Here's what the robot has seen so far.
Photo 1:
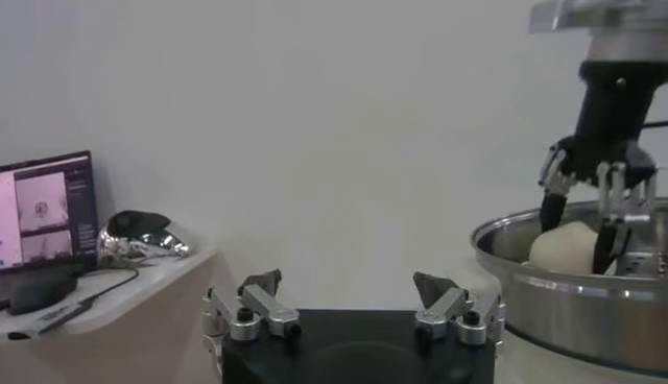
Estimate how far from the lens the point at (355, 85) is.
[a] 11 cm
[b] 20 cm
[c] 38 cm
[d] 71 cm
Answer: [d] 71 cm
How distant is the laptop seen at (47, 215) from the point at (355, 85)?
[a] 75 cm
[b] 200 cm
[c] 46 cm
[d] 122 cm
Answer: [a] 75 cm
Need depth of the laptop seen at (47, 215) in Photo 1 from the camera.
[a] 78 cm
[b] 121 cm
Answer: [a] 78 cm
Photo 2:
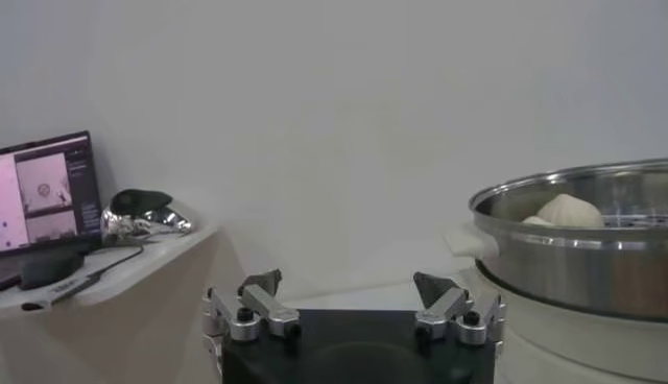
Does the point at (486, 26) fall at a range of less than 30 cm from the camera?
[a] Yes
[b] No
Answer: [b] No
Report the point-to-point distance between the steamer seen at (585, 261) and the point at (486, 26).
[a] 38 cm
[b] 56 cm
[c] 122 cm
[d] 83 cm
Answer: [b] 56 cm
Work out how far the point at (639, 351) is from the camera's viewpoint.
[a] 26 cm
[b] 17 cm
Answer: [a] 26 cm
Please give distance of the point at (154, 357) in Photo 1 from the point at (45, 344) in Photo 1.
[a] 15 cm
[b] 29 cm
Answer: [b] 29 cm
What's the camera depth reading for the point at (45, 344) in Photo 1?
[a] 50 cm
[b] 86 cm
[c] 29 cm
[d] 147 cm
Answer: [b] 86 cm
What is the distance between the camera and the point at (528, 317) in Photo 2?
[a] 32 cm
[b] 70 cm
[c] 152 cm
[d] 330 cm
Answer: [a] 32 cm
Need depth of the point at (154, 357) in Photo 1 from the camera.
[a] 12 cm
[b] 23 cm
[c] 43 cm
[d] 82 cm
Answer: [d] 82 cm
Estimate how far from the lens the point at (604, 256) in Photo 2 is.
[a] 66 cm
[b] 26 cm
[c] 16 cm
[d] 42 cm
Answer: [b] 26 cm
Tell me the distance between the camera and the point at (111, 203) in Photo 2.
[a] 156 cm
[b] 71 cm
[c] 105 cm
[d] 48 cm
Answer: [b] 71 cm
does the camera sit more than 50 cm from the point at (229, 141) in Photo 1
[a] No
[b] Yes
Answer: [b] Yes
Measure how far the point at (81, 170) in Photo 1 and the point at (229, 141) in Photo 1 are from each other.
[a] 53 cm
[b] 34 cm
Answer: [b] 34 cm
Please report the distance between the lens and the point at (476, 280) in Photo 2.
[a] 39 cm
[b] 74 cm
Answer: [a] 39 cm
